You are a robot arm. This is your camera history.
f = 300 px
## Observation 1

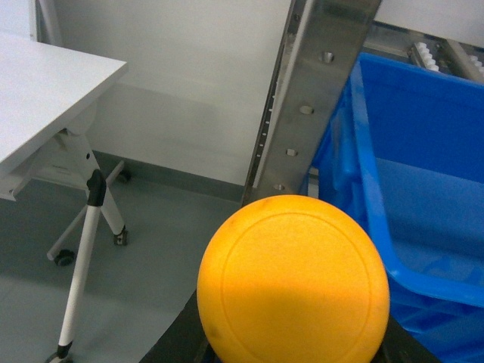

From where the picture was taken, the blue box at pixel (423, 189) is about 494 millimetres away.
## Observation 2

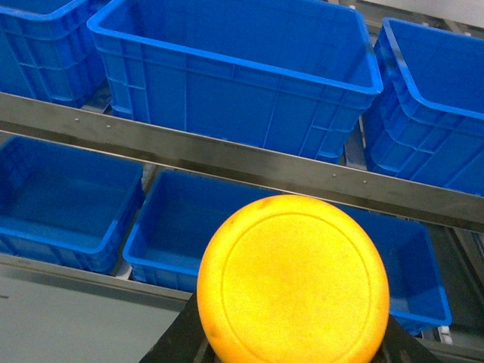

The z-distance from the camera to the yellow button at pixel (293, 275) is 67 millimetres.
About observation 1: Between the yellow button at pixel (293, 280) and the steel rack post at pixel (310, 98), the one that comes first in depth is the yellow button.
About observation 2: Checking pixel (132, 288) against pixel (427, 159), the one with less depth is pixel (427, 159).
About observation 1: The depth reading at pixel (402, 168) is 514 millimetres.
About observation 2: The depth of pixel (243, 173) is 545 millimetres.
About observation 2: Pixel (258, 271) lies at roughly 67 millimetres from the camera.
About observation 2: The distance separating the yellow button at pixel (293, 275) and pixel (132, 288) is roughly 894 millimetres.
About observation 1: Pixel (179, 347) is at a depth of 62 millimetres.
